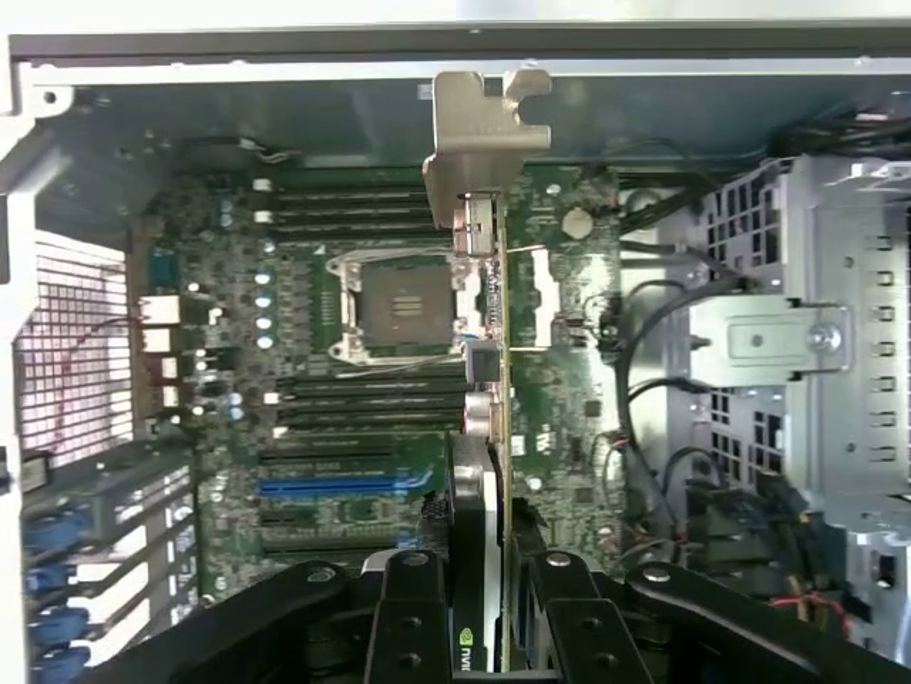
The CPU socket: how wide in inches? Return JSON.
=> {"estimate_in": 3.4}
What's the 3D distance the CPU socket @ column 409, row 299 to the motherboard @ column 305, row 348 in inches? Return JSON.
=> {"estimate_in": 2.9}
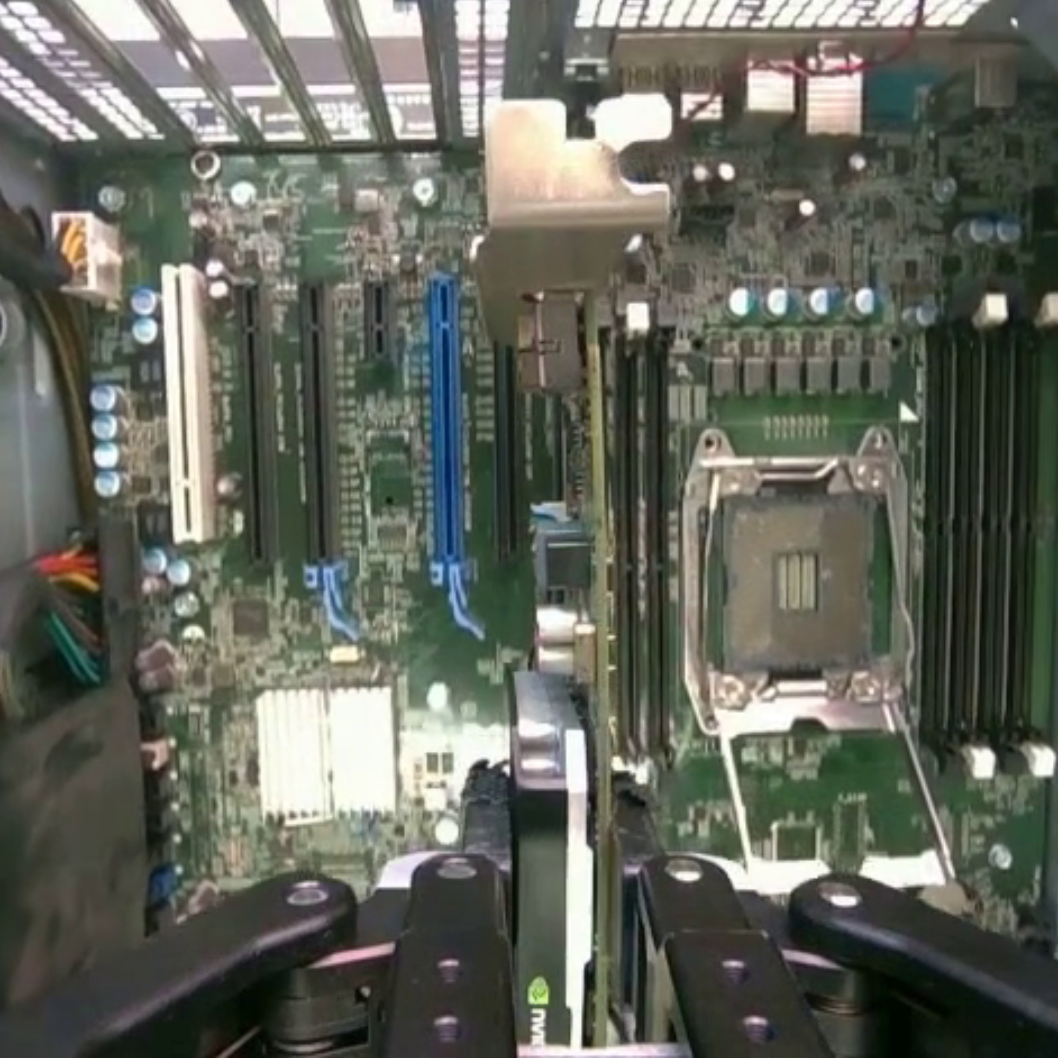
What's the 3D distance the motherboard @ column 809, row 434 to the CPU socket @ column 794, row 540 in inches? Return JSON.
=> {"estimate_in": 1.4}
